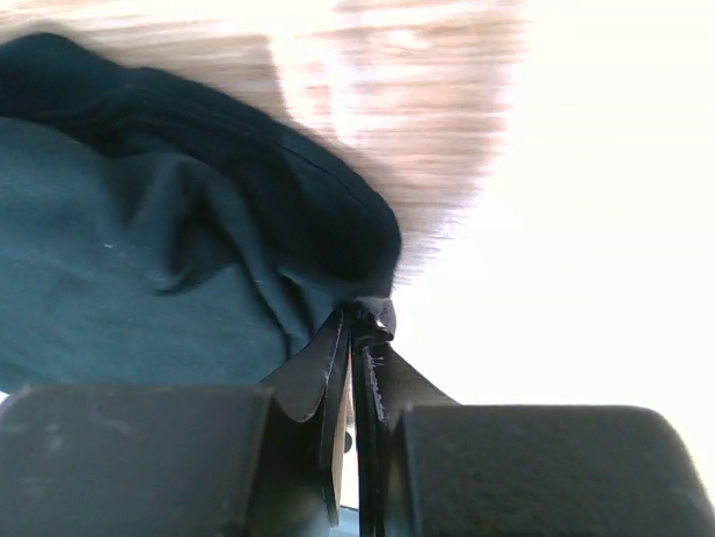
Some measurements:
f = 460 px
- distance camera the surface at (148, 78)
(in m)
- It's roughly 0.113 meters from the lens.
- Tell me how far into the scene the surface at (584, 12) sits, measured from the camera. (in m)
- Somewhere near 0.082 meters.
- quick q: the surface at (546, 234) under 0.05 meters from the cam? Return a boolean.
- false
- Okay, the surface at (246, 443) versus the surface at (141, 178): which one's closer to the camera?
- The surface at (246, 443), I think.
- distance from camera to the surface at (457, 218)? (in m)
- Roughly 0.125 meters.
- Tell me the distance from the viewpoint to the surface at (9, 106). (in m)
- I'd estimate 0.122 meters.
